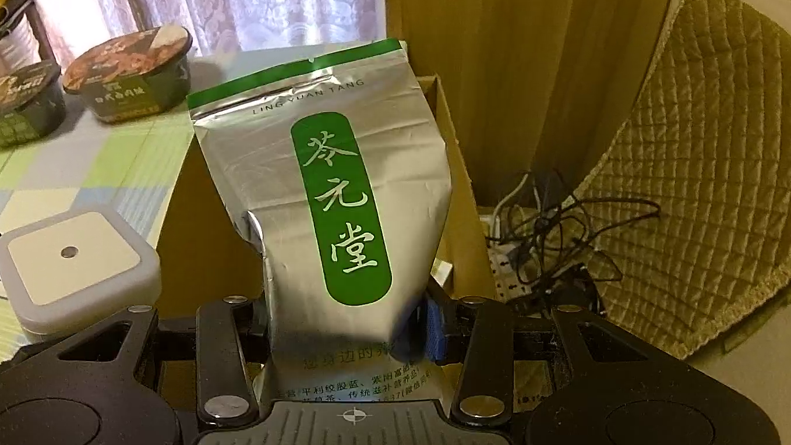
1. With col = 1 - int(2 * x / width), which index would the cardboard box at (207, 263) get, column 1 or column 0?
column 1
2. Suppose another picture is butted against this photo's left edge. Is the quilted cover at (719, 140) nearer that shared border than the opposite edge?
no
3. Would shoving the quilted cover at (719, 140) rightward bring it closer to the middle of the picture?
no
